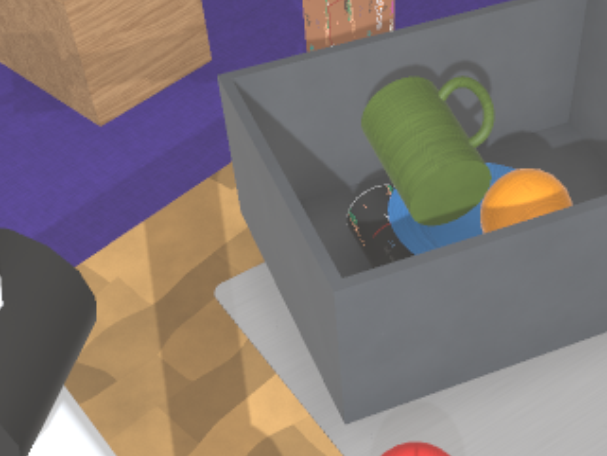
Comparing how far the mug @ (430, 146) and pixel (358, 135) are from the camera, the nearer is the mug @ (430, 146).
Pixel (477, 14) has a depth from the camera of 98.8 cm.
Measured from the camera, the farther of pixel (556, 309) and pixel (222, 148) is pixel (222, 148).
The range from the camera to pixel (307, 129) is 100.3 cm.
